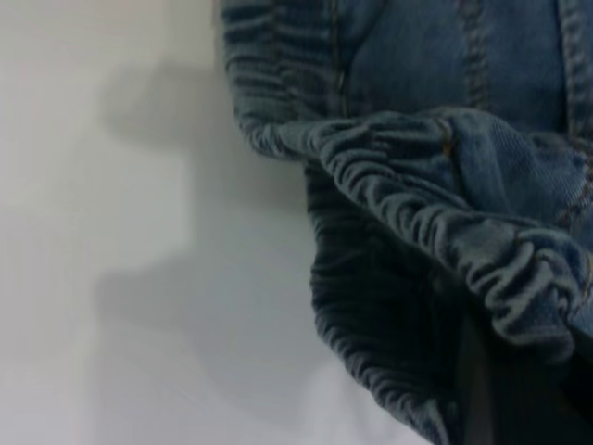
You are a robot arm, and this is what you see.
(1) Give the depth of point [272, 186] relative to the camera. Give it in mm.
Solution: About 227 millimeters.
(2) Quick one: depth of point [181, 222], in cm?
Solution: About 23 centimeters.
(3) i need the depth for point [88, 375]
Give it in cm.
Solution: About 23 centimeters.
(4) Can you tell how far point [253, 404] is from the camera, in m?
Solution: About 0.24 meters.
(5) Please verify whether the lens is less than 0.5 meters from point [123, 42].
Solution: Yep.
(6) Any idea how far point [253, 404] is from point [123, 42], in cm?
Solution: About 15 centimeters.
